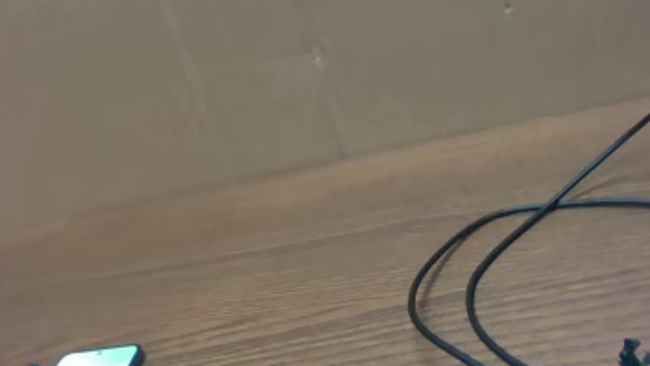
Operator: Can you see whether the point at (x=647, y=259) or the point at (x=484, y=32) is farther from the camera? Reply in plain English.
Robot: I'd go with the point at (x=484, y=32).
Operator: what depth is the point at (x=292, y=191) at
I need it in centimetres. Reply in plain English.
Robot: Estimated at 63.2 cm.
Operator: Relative to the camera, is the point at (x=348, y=2) nearer than the point at (x=639, y=276)?
Robot: nope
Operator: How far is the point at (x=335, y=34) from me, looking through this camera in centimetres? Reply in plain English.
Robot: The camera is 60.8 cm from the point at (x=335, y=34).
Operator: What's the camera depth reading for the point at (x=584, y=206) in centimetres? Reply in plain English.
Robot: The point at (x=584, y=206) sits about 44.7 cm away.
